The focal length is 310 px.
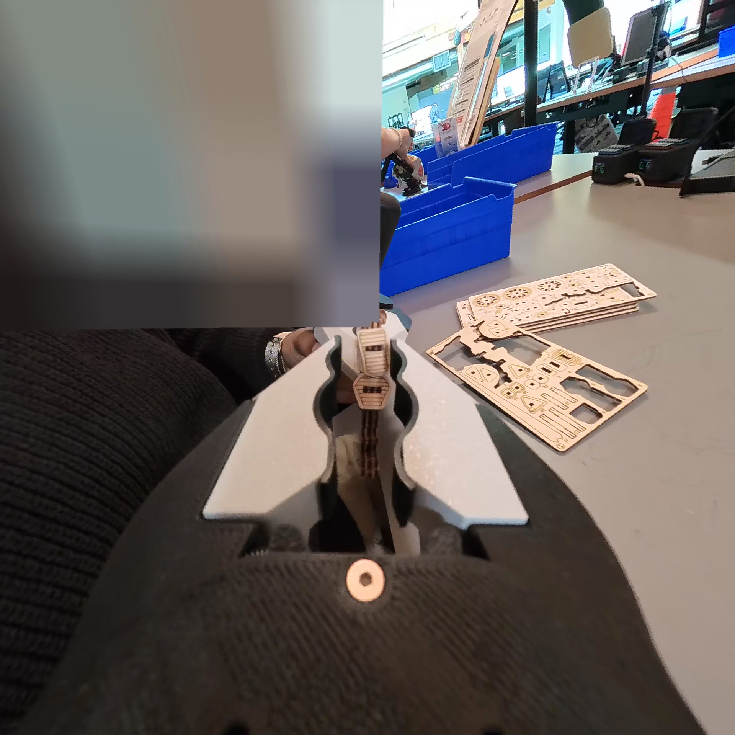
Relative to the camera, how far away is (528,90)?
1.292 meters

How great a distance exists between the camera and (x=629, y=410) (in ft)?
0.752

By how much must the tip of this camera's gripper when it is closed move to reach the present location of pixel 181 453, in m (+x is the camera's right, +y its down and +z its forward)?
(-0.126, 0.073, 0.056)

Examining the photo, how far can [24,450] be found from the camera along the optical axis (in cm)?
11.8

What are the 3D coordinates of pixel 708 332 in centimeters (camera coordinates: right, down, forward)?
(28.9, -2.9, 26.1)

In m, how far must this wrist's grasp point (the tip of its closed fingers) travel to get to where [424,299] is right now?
0.351

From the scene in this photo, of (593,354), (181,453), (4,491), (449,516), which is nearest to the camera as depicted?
(449,516)

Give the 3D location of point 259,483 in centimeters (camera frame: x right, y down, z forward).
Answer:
(-2.4, 2.6, 7.0)

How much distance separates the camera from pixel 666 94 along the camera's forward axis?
2914mm

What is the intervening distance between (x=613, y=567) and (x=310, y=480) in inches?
2.37

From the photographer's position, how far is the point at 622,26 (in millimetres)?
4734

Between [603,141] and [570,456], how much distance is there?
3.523m

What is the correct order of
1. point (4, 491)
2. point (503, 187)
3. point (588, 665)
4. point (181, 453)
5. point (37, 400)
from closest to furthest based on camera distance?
point (588, 665) < point (4, 491) < point (37, 400) < point (181, 453) < point (503, 187)

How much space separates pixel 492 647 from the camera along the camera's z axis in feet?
0.141

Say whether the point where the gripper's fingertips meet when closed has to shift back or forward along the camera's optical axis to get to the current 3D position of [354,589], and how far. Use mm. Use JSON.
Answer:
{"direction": "back", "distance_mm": 103}

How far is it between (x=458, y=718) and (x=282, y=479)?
48 mm

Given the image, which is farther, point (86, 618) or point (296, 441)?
point (296, 441)

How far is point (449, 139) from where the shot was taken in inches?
37.72

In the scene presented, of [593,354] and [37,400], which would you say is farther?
[593,354]

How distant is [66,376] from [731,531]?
341 mm

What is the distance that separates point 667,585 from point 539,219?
0.620 meters

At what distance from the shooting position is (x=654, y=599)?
14.9 cm

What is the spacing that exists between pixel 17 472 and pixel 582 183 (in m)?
0.934

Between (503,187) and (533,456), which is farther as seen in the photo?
(503,187)

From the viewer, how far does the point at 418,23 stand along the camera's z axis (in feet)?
15.272

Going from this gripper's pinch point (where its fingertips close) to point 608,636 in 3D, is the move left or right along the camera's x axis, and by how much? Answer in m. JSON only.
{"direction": "right", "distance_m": 0.037}

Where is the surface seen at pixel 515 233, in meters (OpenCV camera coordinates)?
(0.273, -0.246, 0.567)
